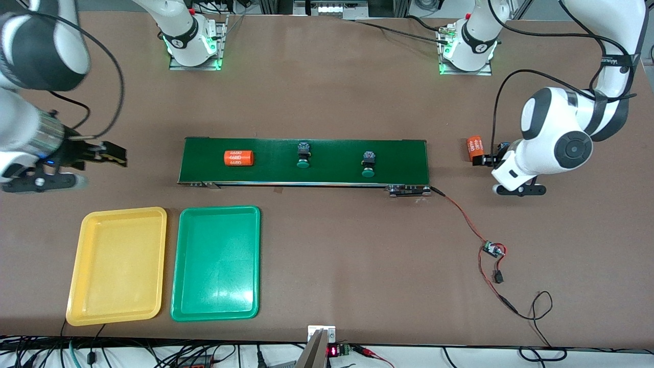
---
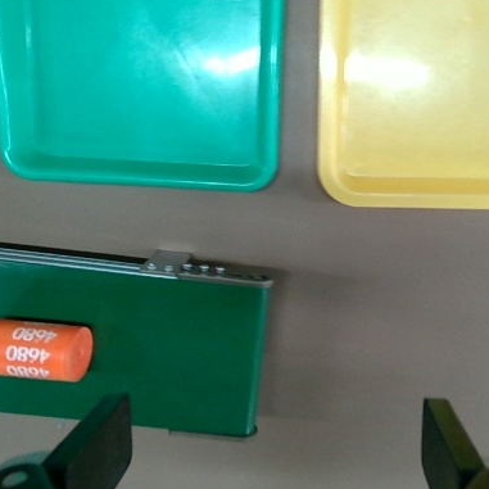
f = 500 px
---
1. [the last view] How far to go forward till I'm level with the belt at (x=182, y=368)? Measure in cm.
~27.7 cm.
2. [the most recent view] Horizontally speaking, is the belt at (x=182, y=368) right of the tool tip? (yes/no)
No.
